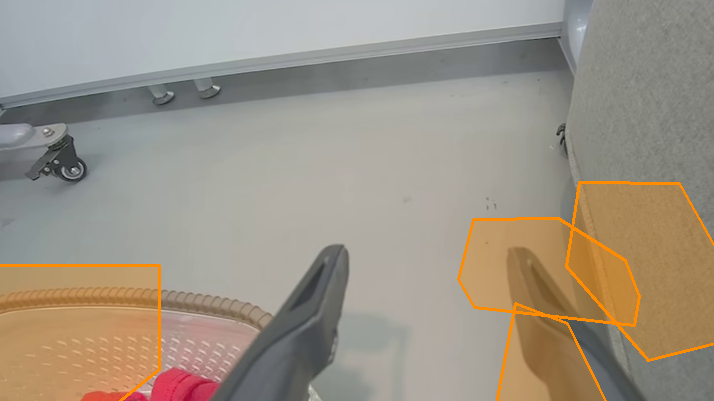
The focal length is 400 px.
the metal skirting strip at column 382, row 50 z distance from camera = 0.566 m
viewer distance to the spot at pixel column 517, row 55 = 0.588 m
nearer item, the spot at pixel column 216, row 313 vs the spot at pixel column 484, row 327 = The spot at pixel column 216, row 313
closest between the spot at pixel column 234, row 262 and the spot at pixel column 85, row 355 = The spot at pixel column 85, row 355
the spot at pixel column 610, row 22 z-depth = 0.214 m
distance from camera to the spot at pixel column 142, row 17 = 0.583 m
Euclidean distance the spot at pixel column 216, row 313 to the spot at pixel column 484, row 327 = 0.216 m
